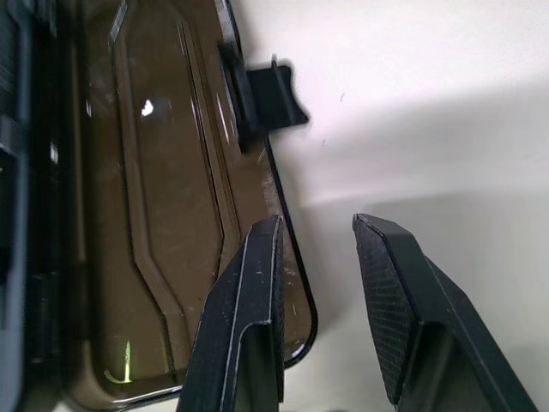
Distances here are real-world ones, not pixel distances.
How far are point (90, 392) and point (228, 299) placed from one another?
0.074m

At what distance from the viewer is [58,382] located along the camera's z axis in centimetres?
10.4

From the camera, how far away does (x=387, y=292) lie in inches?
2.83

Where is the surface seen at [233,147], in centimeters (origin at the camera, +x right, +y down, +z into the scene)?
(-1.4, -2.3, 13.1)

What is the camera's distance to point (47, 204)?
0.121 m

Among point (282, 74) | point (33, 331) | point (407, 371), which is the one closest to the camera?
point (407, 371)

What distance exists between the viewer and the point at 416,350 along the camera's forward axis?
61mm

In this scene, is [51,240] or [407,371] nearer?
[407,371]

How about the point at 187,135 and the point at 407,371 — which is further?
the point at 187,135

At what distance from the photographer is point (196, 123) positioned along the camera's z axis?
0.136 metres

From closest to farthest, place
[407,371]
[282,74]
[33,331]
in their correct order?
[407,371], [33,331], [282,74]

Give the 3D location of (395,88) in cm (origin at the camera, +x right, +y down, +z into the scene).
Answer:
(5.1, -4.8, 13.8)

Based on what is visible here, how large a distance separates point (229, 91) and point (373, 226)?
84 millimetres

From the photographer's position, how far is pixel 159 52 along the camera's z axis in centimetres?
15.2

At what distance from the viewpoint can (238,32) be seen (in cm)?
15.0

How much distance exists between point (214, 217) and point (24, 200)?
0.211 ft

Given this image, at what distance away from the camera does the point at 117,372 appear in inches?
4.28

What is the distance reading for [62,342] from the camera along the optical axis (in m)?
0.109

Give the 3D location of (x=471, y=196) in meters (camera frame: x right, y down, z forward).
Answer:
(0.070, -0.003, 0.117)

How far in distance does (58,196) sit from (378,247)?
0.116 metres

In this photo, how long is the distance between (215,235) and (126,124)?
6.4 centimetres

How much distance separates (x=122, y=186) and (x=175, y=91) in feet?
0.152
